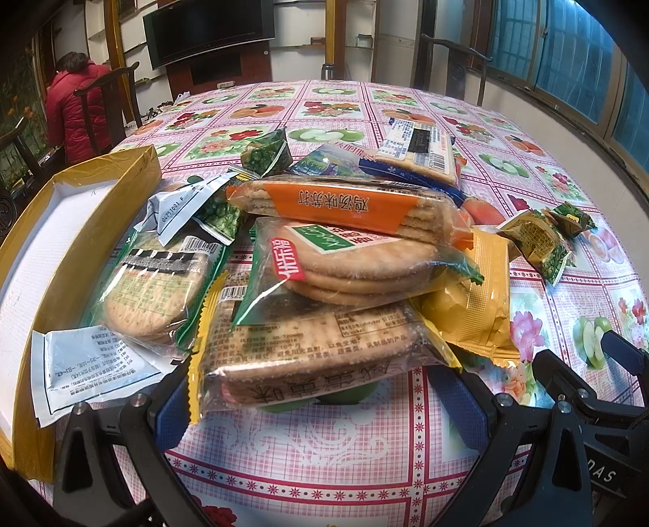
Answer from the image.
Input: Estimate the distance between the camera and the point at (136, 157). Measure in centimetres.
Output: About 19.1 cm.
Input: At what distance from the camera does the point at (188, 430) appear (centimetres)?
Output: About 8.7 cm.
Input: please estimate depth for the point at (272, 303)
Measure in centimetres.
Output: About 8.2 cm.
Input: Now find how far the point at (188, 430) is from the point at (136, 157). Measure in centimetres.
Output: About 26.1 cm.
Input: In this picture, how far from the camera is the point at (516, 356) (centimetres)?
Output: About 8.7 cm.
